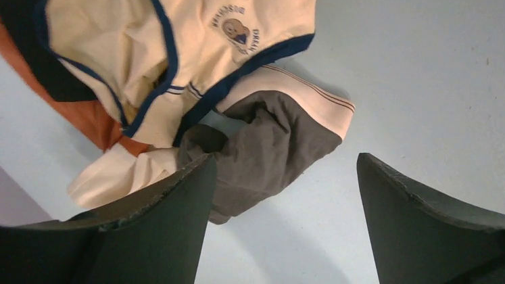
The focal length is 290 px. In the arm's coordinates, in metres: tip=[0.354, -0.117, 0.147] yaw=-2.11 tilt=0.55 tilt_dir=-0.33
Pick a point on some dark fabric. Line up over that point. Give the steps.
Dark fabric: at (66, 89)
Where the gripper would land: (302, 105)
Error right in the picture: about -0.219 m
Error up in the picture: about 0.010 m
Picture right, in the arm's axes = (cos(yaw), sin(yaw)) = (cos(-2.11), sin(-2.11)) = (-0.513, -0.858)
Picture up, in the arm's axes = (-sin(yaw), cos(yaw)) = (0.858, -0.513)
Move = error right * picture right + error up * picture up = -0.219 * (-0.513, -0.858) + 0.010 * (0.858, -0.513) = (0.121, 0.183) m
Target = tip + move = (0.354, -0.117) + (0.121, 0.183) = (0.475, 0.066) m
Distance to move = sqrt(0.121^2 + 0.183^2) = 0.219 m
Lined up to begin with (within 0.02 m)? 0.219 >= 0.02, so no
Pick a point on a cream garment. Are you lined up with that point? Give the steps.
Cream garment: at (160, 27)
Where the gripper would land: (302, 105)
Error right in the picture: about -0.104 m
Error up in the picture: about 0.064 m
Picture right, in the arm's axes = (cos(yaw), sin(yaw)) = (cos(-2.11), sin(-2.11)) = (-0.513, -0.858)
Picture up, in the arm's axes = (-sin(yaw), cos(yaw)) = (0.858, -0.513)
Move = error right * picture right + error up * picture up = -0.104 * (-0.513, -0.858) + 0.064 * (0.858, -0.513) = (0.108, 0.056) m
Target = tip + move = (0.354, -0.117) + (0.108, 0.056) = (0.462, -0.061) m
Distance to move = sqrt(0.108^2 + 0.056^2) = 0.122 m
Lined up (within 0.02 m)? 0.122 >= 0.02, so no
